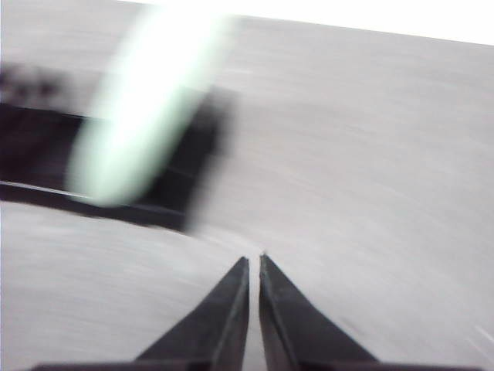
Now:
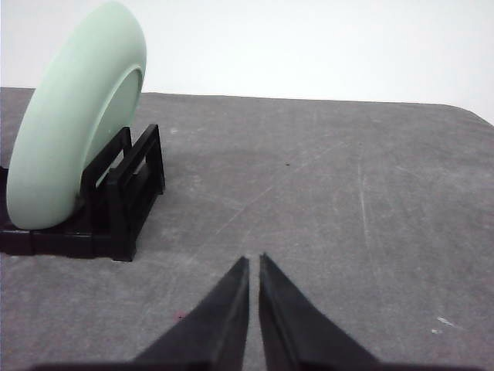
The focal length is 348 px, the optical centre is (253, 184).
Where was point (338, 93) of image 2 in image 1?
[423, 28]
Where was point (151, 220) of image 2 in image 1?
[211, 188]
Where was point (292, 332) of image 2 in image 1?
on the gripper
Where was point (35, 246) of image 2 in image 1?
[104, 212]
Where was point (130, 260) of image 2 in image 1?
[192, 235]
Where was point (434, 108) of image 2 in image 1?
out of view
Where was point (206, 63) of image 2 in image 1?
out of view
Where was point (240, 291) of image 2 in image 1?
on the gripper
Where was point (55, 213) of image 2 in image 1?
[124, 195]
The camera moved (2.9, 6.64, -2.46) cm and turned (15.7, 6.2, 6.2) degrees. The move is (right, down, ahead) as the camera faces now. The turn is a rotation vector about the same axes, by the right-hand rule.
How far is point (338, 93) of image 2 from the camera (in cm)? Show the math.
Same point in image 1: (423, 28)
Lens distortion: small
Corrected for the turn = (423, 28) rotated by (-15.7, -6.2, -6.2) degrees = (356, 123)
Shift in y = 123 - 93 = 30 px
Pixels from centre = 123 - 184 = -61 px
Depth = (focal length * move down - pixels from centre * move ahead) / shift = (348 * 6.64 - (-61) * (-2.46)) / 30 = (2310.72 - 150.06) / 30 = 2160.66 / 30 = 72.0 cm
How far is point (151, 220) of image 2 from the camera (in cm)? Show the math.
Same point in image 1: (211, 188)
Lens distortion: small
Corrected for the turn = (211, 188) rotated by (-15.7, -6.2, -6.2) degrees = (175, 294)
Shift in y = 294 - 220 = 74 px
Pixels from centre = 294 - 184 = 110 px
Depth = (focal length * move down - pixels from centre * move ahead) / shift = (348 * 6.64 - 110 * (-2.46)) / 74 = (2310.72 - (-270.6)) / 74 = 2581.32 / 74 = 34.9 cm
